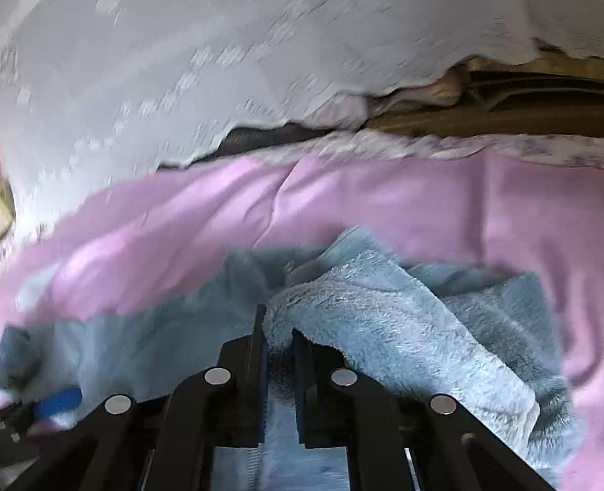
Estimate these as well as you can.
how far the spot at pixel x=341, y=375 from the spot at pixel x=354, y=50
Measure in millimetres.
roughly 496mm

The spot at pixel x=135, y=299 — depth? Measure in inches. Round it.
The depth is 13in.

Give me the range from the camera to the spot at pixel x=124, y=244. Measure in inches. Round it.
17in or so.

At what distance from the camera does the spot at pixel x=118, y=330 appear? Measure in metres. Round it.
Maybe 0.27m.

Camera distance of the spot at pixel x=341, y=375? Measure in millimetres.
76mm or so.

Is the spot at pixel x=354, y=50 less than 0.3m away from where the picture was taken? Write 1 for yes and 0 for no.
0

